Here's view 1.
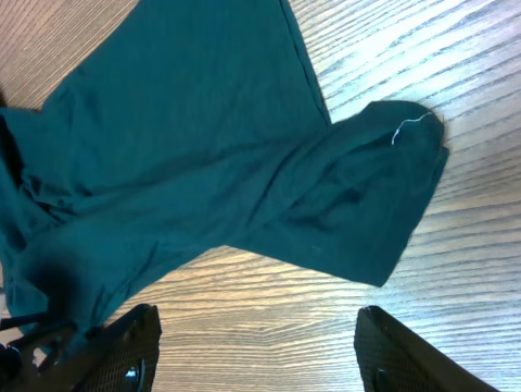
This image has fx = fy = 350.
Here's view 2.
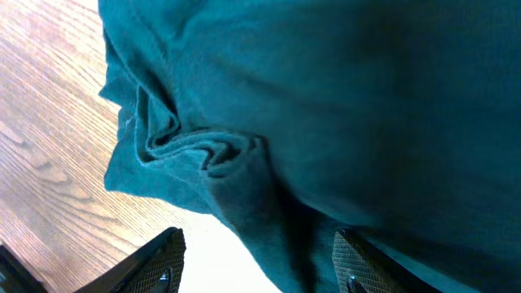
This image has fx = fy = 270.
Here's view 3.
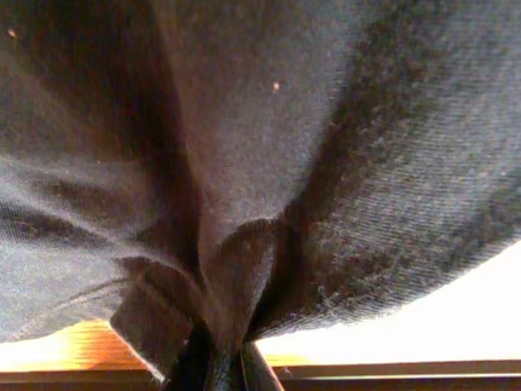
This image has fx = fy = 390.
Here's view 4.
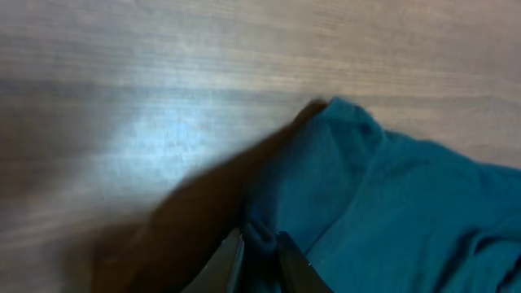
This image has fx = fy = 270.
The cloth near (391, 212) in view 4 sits 221 millimeters from the camera.
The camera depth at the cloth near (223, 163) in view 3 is 88 millimeters.
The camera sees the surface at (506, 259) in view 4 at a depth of 338 millimeters.
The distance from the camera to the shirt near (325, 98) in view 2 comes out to 99 millimeters.
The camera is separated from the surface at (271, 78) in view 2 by 105 millimeters.
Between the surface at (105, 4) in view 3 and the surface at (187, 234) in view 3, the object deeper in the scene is the surface at (187, 234) in view 3.
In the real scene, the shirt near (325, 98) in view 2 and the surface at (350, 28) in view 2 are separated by 25 millimeters, point to point.
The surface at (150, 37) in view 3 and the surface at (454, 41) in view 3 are 51 millimeters apart.
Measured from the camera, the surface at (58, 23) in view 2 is 192 millimeters away.
